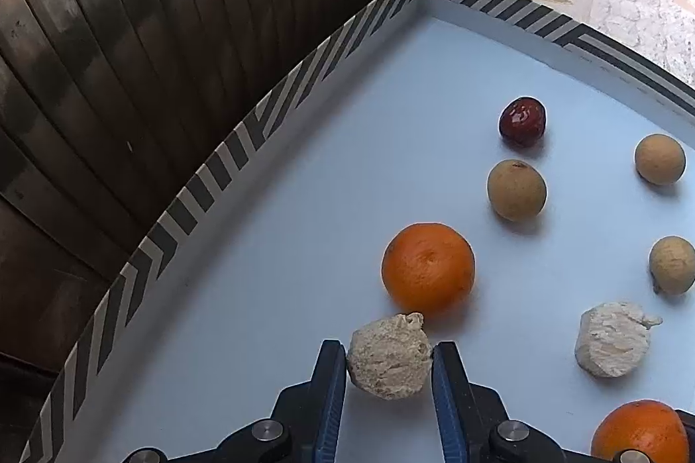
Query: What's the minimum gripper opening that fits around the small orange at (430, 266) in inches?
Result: Around 1.2 in
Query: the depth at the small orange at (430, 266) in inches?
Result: Around 5.1 in
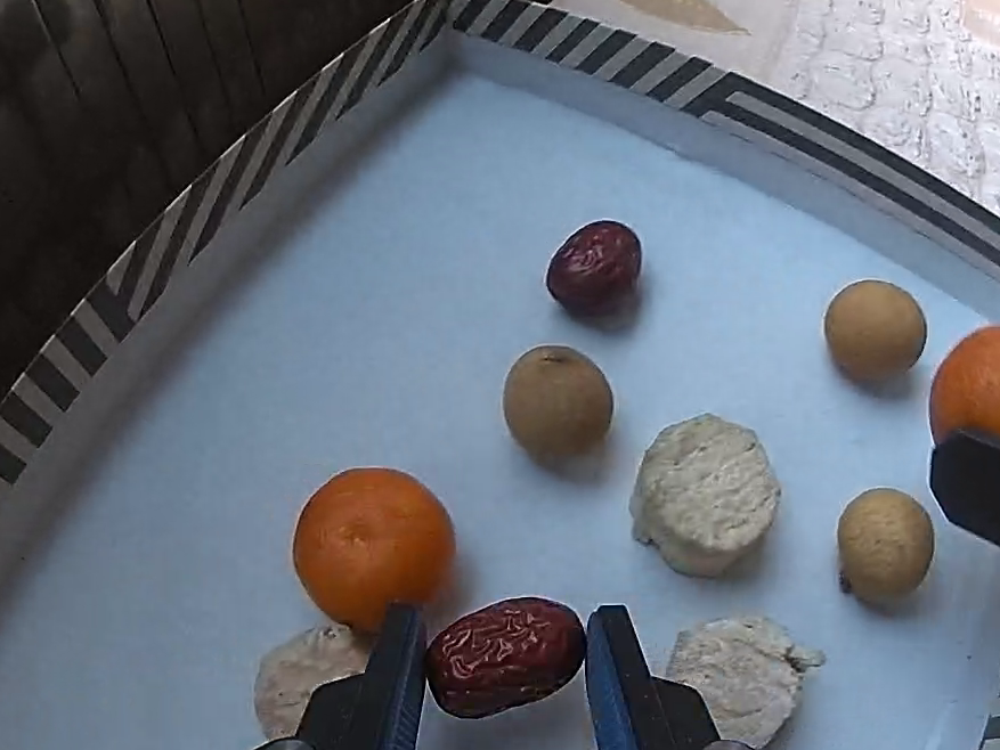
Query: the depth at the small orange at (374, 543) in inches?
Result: Around 5.0 in
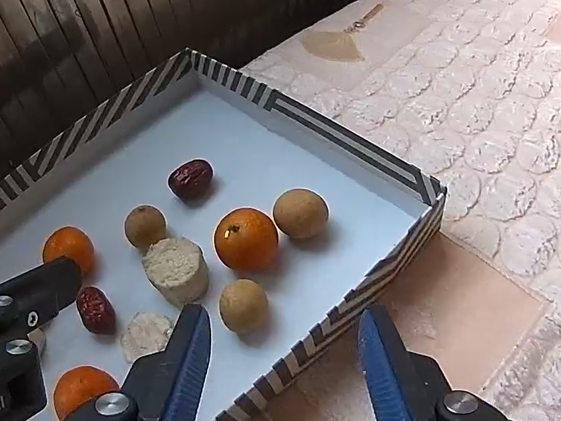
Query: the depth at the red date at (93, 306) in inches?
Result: Around 8.6 in
